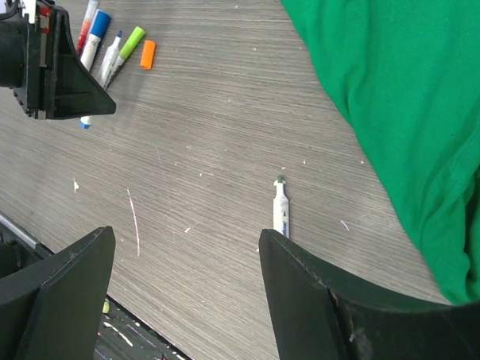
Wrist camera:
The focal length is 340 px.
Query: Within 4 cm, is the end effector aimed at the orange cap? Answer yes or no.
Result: no
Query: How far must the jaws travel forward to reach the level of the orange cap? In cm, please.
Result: 30.1
